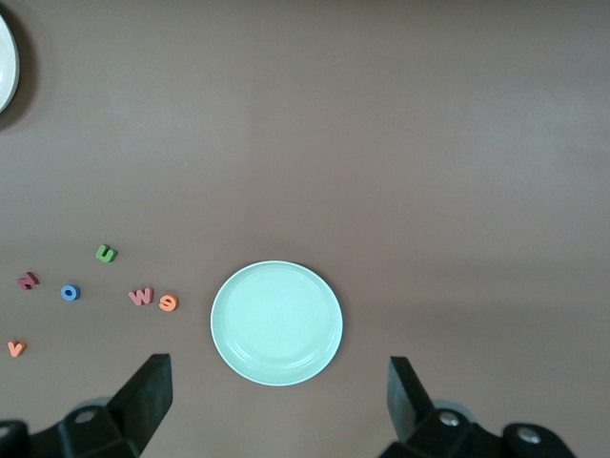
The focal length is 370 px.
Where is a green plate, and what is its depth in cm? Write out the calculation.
Pixel: (276, 323)
Opposite edges: (210, 323), (342, 323)
Apparent span = 342 - 210 = 132 px
Physical span ~ 19.9 cm
Distance = focal length * physical span / apparent span = 370 * 19.9 / 132 = 55.8 cm
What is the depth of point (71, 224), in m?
0.568
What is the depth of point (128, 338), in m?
0.591
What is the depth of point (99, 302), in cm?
58.5
